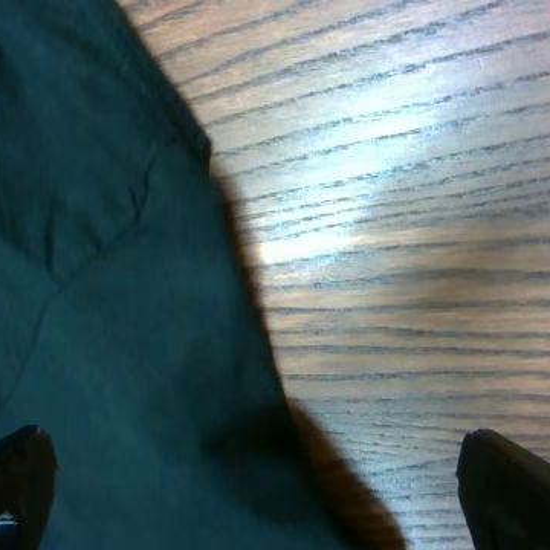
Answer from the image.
How far is the black garment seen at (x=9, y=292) from my fingertips?
Answer:
127 millimeters
